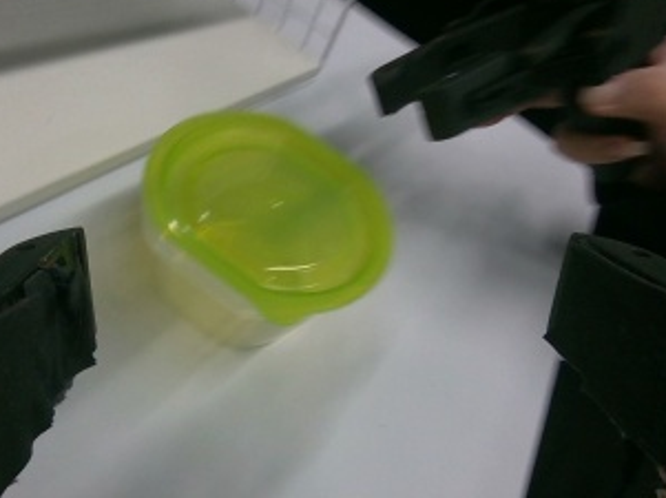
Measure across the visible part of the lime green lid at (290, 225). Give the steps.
True span ≈ 10.0 cm
Edge pixels: (170, 131), (368, 287)
Span in pixels = √((368 - 170)² + (287 - 131)²) = 252 px
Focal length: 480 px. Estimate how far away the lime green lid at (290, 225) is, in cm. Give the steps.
Distance = focal length · true span / span in pixels = 480 · 10.0 / 252 = 19.0 cm
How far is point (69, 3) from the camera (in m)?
0.316
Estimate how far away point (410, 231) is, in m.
0.315
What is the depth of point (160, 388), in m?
0.192
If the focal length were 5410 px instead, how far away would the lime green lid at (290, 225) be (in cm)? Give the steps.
Distance = focal length · true span / span in pixels = 5410 · 10.0 / 252 = 214.7 cm
